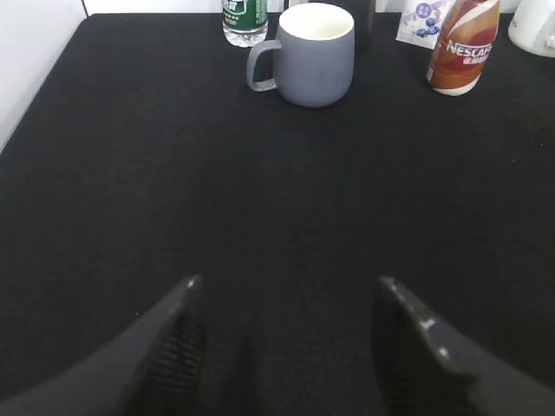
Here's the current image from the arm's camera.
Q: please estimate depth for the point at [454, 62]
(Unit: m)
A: Roughly 0.471 meters
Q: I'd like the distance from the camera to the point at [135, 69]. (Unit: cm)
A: Roughly 52.6 centimeters
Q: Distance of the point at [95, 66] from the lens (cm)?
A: Roughly 52.9 centimeters
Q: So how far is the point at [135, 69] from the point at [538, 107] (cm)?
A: Roughly 47.2 centimeters
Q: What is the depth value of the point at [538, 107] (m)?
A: Roughly 0.483 meters
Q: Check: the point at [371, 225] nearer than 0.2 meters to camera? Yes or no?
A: No
